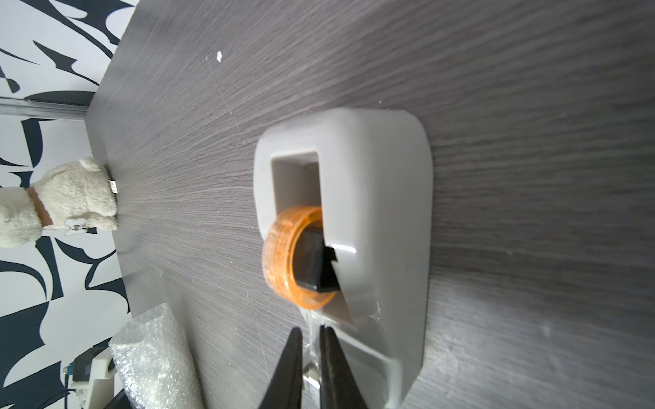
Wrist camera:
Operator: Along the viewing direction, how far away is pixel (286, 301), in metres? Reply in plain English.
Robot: Relative to the camera, pixel (286, 301) sits at a depth of 0.180 metres.
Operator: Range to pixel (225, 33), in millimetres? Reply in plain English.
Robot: The distance from the camera to pixel (225, 33) is 176 millimetres.
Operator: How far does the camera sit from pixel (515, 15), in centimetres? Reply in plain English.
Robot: From where the picture was taken, pixel (515, 15) is about 7.3 centimetres away.
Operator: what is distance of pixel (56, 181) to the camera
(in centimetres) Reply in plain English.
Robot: The estimated depth of pixel (56, 181) from the camera is 47.3 centimetres.
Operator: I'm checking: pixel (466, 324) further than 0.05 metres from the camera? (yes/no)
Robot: yes
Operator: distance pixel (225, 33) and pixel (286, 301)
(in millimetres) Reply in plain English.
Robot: distance from pixel (225, 33) to pixel (286, 301) is roughly 199 millimetres
